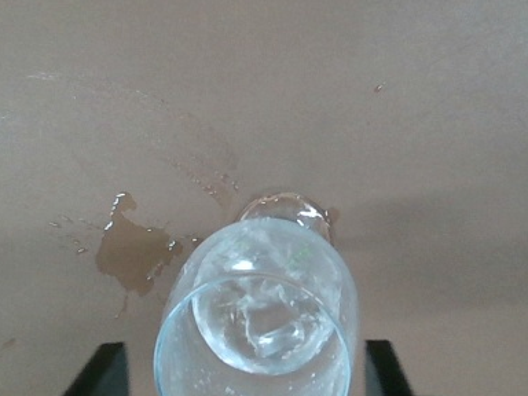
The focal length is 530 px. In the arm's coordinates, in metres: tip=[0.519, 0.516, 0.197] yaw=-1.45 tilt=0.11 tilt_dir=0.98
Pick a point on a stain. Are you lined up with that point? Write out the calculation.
Stain: pixel (135, 253)
Spot straight below the gripper: (264, 307)
Gap right in the picture ~ -0.106 m
Gap up in the picture ~ -0.009 m, after correcting for the viewing angle (in raw pixels, the point is above the landing spot)
Picture right, in the arm's axes = (cos(yaw), sin(yaw)) = (cos(-1.45), sin(-1.45)) = (0.121, -0.993)
Picture up, in the arm's axes = (-sin(yaw), cos(yaw)) = (0.993, 0.121)
Move = gap right * picture right + gap up * picture up = -0.106 * (0.121, -0.993) + (-0.009) * (0.993, 0.121) = (-0.022, 0.104) m
Target = tip + move = (0.519, 0.516) + (-0.022, 0.104) = (0.497, 0.620) m
Length of the move = sqrt((-0.022)**2 + 0.104**2) = 0.106 m
Lined up (within 0.02 m)? 0.106 >= 0.02, so no
